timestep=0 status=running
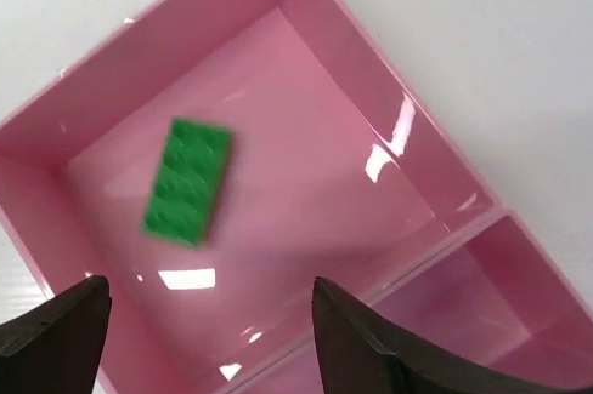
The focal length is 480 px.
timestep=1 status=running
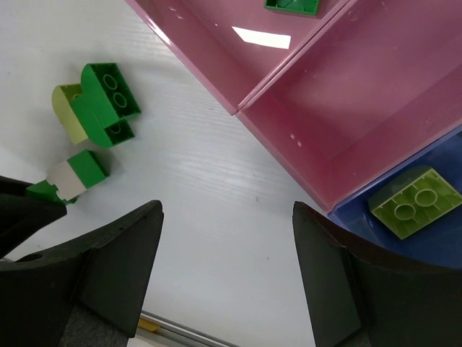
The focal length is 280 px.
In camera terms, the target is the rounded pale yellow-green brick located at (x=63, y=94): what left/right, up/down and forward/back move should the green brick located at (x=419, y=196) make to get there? 265 millimetres to the left, 80 millimetres up and 44 millimetres forward
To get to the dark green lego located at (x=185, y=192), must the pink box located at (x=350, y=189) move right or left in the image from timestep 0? left
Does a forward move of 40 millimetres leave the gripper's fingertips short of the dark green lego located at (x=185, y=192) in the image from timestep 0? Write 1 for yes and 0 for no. 1
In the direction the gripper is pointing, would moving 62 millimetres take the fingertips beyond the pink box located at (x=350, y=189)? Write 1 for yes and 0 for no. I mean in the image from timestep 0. 0
